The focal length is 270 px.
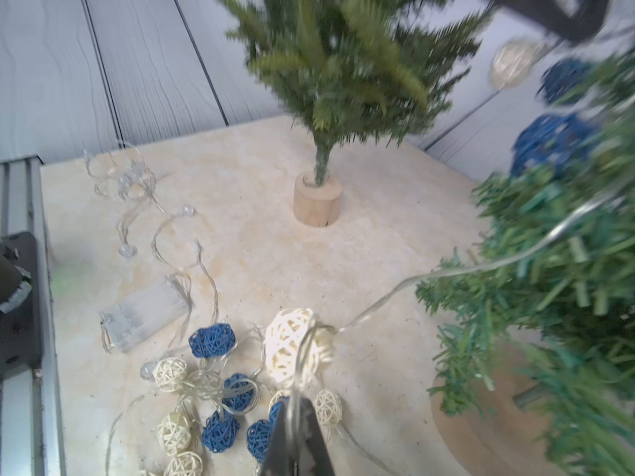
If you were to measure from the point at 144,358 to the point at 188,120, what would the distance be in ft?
1.569

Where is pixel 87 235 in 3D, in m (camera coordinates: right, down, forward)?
(-0.318, -0.003, 0.345)

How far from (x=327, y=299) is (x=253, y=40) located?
277mm

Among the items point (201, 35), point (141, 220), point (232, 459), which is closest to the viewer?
point (232, 459)

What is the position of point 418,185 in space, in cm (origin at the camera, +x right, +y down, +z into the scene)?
(19.0, -9.2, 52.9)

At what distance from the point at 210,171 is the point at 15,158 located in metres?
0.320

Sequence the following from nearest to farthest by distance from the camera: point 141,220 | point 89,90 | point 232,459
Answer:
point 232,459 → point 141,220 → point 89,90

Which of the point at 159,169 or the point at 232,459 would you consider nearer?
the point at 232,459

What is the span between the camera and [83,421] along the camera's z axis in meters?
0.213

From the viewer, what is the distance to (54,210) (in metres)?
0.366

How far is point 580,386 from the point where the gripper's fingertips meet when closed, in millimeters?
131

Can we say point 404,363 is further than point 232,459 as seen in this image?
Yes

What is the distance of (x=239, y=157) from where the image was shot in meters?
0.516

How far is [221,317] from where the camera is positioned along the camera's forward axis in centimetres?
29.6

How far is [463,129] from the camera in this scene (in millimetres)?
580

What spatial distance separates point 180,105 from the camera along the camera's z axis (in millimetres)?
542

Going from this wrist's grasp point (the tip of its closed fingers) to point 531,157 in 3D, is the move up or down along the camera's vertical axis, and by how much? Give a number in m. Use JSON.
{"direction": "up", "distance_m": 0.089}

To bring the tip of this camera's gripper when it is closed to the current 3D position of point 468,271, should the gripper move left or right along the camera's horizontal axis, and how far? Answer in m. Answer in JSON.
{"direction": "right", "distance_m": 0.089}

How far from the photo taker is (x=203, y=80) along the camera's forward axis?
1.790 feet

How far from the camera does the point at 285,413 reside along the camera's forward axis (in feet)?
0.265

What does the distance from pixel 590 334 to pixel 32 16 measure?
67.8 cm

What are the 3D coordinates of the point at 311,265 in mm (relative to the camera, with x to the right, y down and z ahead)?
(-9, 36, 363)

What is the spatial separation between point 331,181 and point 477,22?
22.0 centimetres

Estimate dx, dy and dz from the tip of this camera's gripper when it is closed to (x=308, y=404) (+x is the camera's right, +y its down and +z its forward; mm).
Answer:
(3, -4, -5)

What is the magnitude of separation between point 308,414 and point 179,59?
2.016 ft

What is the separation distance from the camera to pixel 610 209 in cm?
10.7

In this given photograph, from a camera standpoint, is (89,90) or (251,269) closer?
(251,269)
